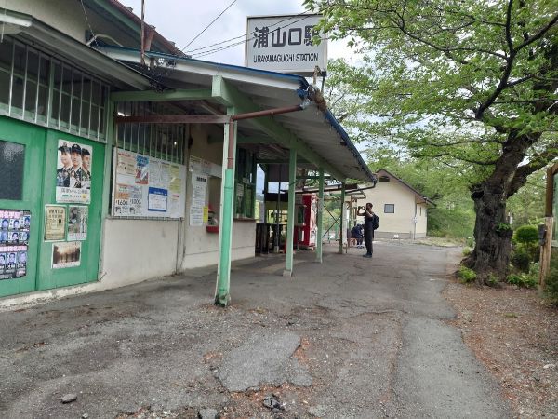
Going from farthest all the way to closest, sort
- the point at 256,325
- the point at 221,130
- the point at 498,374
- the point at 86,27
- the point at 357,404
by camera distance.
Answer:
1. the point at 221,130
2. the point at 86,27
3. the point at 256,325
4. the point at 498,374
5. the point at 357,404

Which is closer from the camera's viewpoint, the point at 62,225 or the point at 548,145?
the point at 62,225

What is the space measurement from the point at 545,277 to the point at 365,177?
7229 mm

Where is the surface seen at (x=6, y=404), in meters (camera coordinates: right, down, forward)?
(-1.88, 1.34, 2.83)

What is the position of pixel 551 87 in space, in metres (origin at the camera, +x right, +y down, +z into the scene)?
(5.80, -2.59, 8.77)

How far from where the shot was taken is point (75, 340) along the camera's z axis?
4.11 meters

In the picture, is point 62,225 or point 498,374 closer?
point 498,374

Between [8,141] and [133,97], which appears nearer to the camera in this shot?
[8,141]

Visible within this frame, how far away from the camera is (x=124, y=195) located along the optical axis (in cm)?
651

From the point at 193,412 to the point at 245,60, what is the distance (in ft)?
25.2

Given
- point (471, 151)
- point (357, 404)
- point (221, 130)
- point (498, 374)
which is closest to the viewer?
point (357, 404)

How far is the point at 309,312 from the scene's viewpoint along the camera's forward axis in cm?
590

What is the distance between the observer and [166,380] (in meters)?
3.37

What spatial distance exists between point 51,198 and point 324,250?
43.5 feet

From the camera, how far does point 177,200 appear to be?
26.2ft

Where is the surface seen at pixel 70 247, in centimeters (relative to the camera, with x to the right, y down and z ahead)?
(-288, 52, 568)

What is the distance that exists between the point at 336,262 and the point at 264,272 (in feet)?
12.9

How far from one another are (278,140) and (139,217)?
2.88 meters

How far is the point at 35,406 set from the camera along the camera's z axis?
2.84 m

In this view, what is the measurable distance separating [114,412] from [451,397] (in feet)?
8.74

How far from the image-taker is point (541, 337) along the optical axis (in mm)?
5422

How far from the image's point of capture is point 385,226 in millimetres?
37531

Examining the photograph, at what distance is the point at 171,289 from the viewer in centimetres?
671
